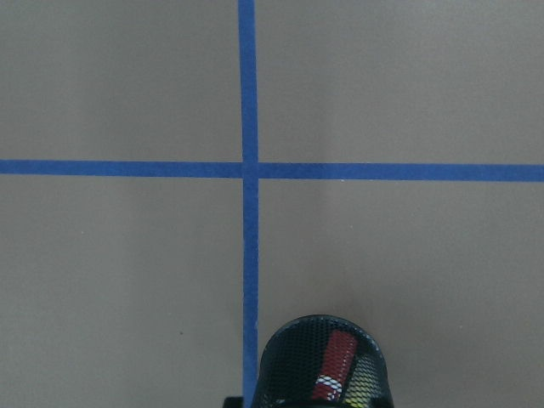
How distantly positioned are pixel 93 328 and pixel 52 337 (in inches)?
1.33

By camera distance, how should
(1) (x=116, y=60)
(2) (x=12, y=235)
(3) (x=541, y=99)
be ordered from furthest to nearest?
1. (2) (x=12, y=235)
2. (1) (x=116, y=60)
3. (3) (x=541, y=99)

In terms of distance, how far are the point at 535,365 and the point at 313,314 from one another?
0.140m

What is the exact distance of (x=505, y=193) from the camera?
229mm

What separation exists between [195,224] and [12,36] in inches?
6.79

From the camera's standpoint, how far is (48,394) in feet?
0.958

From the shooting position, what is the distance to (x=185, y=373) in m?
0.274

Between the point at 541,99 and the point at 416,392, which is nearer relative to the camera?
the point at 541,99

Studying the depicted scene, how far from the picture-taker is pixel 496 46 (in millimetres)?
219

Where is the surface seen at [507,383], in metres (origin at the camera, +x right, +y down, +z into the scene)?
(0.148, 0.114, 0.246)

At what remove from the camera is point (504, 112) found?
0.223 m

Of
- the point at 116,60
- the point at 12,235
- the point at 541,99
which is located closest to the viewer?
the point at 541,99

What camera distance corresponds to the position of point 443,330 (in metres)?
0.246

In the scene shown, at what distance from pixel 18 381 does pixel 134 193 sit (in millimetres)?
176

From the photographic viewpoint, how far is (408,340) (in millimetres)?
250

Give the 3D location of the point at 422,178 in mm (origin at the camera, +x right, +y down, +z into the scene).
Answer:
(90, -15, 234)

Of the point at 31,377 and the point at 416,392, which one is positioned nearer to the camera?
the point at 416,392

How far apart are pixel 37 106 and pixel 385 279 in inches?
9.99

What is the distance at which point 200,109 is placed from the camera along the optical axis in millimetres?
246

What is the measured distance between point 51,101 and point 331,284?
0.219 m

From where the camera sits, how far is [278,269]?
0.834ft

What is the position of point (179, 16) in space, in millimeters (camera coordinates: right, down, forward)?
(-57, -114, 240)

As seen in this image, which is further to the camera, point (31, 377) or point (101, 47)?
point (31, 377)
